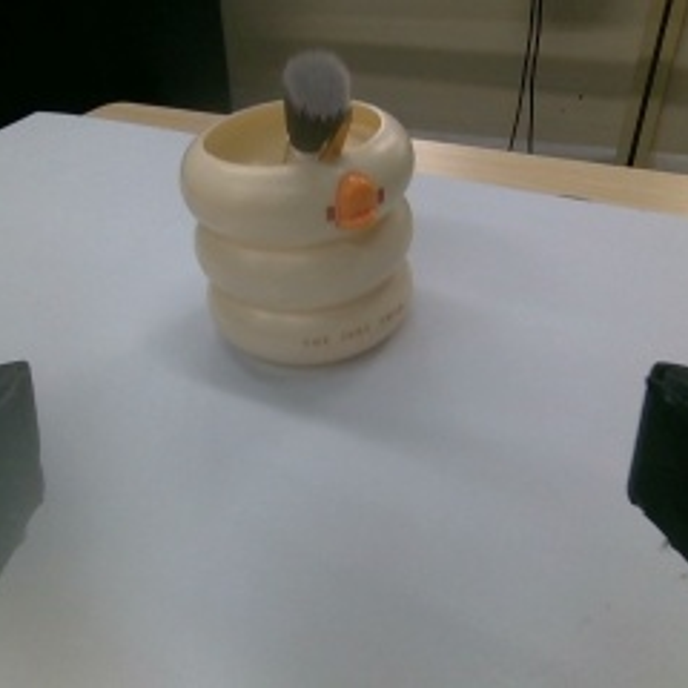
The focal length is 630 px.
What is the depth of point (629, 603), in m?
0.191
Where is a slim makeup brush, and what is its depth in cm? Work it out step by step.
Pixel: (313, 75)
Opposite edges: (316, 50), (316, 153)
Span in pixels = 153 − 50 = 103 px
True span ≈ 3.5 cm
Depth = focal length × true span ÷ span in pixels = 630 × 3.5 ÷ 103 = 21.4 cm
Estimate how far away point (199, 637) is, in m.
0.200
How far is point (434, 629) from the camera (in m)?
0.193
